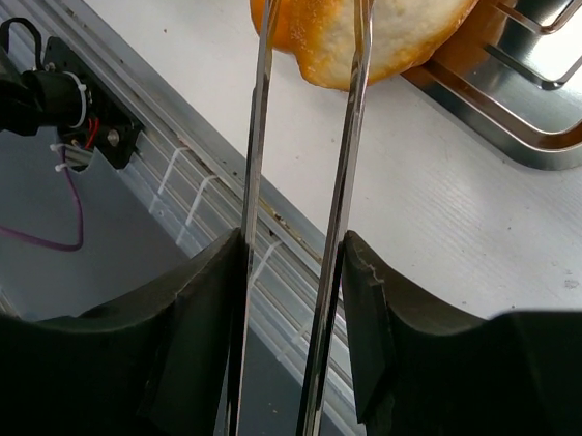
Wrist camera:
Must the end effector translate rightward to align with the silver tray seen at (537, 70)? Yep
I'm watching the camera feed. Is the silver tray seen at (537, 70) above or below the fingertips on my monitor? Above
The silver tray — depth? Approximately 0.240 meters
